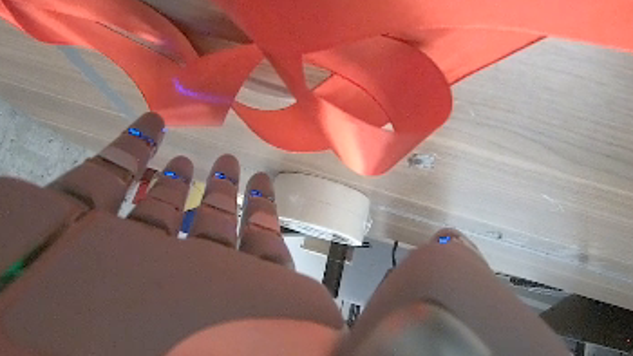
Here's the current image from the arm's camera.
Prompt: distance from camera to the ribbon at (317, 8)? (in centimeters) Roughly is fine. Reply in plain English.
Response: 14 centimeters, roughly.

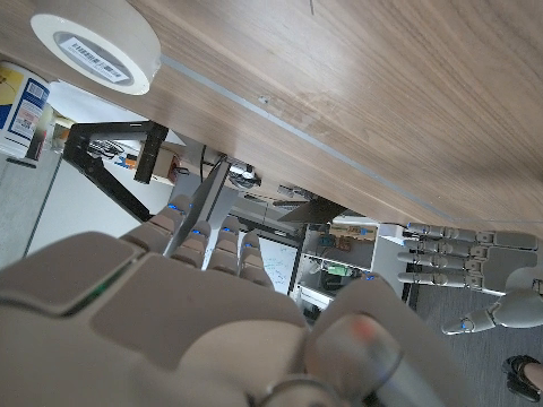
Prompt: distance from camera to the white tub at (13, 107)? (in centimeters) Roughly is fine. Reply in plain English.
Response: 65 centimeters, roughly.

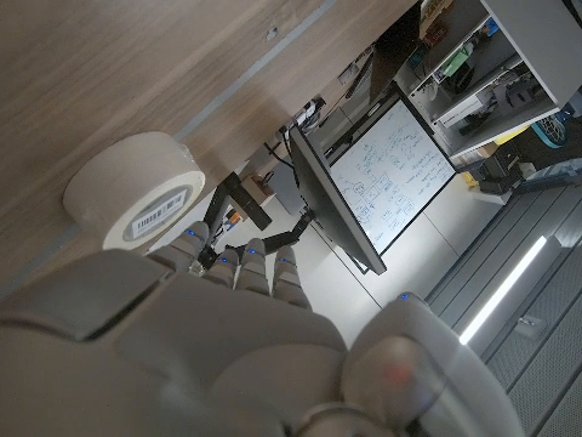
Prompt: distance from camera to the spot at pixel (433, 245)? (in centimeters) Roughly is fine. Reply in plain English.
Response: 240 centimeters, roughly.

